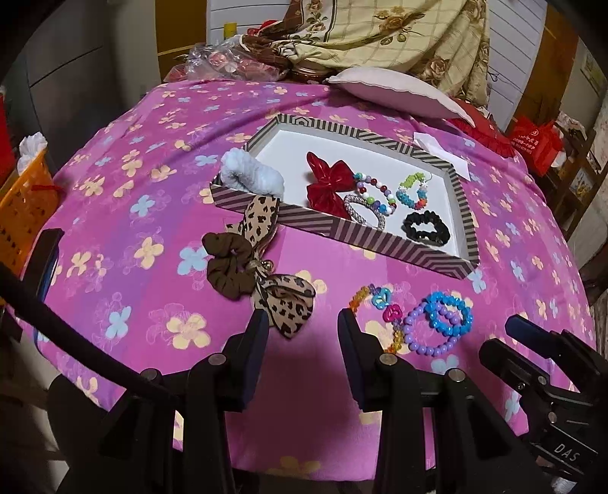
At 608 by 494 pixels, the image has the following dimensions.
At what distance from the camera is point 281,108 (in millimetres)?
443

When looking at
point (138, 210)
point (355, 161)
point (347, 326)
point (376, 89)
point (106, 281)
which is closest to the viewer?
point (347, 326)

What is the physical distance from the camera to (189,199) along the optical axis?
0.904ft

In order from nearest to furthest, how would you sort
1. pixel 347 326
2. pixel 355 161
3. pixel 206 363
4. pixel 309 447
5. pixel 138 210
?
pixel 206 363
pixel 347 326
pixel 309 447
pixel 138 210
pixel 355 161

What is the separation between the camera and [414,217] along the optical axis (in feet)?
0.932

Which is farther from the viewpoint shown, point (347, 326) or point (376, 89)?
point (376, 89)

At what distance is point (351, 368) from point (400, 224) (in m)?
0.241

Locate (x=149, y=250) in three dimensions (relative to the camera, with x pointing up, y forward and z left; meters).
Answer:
(0.006, 0.227, 0.179)

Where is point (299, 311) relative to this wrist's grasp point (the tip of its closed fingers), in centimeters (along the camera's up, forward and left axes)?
(-1.1, 5.7, 0.4)

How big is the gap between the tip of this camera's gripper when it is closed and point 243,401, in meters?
0.070

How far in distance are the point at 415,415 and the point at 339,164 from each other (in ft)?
1.006

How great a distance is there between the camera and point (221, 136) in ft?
1.209

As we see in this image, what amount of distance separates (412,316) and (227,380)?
194 millimetres

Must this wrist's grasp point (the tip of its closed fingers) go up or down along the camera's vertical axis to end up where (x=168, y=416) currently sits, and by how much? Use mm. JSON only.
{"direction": "down", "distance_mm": 20}

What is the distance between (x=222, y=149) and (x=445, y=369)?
1.435ft

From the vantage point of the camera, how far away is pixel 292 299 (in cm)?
19.1

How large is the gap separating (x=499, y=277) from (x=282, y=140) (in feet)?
1.353

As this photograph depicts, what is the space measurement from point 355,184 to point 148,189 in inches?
11.90

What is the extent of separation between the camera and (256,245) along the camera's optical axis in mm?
214

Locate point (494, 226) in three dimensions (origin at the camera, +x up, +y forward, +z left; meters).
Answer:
(0.053, 0.323, -0.350)

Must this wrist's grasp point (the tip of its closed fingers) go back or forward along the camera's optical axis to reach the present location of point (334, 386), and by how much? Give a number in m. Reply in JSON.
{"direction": "forward", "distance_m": 0.044}

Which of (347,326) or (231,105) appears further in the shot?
(231,105)

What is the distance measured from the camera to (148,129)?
398 mm

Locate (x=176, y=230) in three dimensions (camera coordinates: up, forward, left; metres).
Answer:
(0.029, 0.246, 0.152)

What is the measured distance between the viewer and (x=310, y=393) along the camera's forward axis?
16.9cm

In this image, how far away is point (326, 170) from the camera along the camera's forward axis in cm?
29.7

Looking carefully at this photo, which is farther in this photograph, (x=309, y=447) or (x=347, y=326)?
(x=309, y=447)
